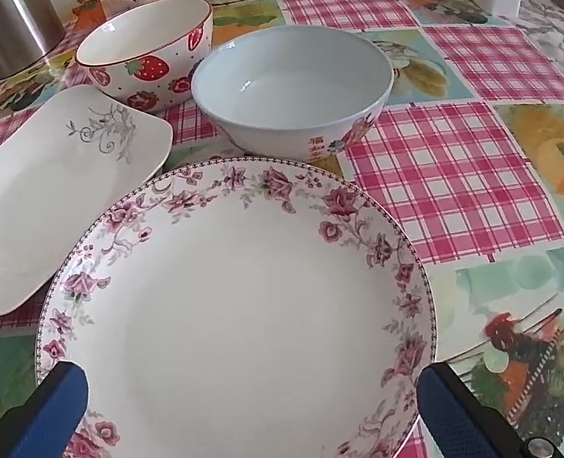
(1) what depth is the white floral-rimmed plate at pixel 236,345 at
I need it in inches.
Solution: 6.8 inches
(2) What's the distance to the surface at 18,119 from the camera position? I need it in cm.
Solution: 32.8 centimeters
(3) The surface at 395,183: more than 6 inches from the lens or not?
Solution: yes
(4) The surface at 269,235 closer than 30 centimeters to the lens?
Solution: yes
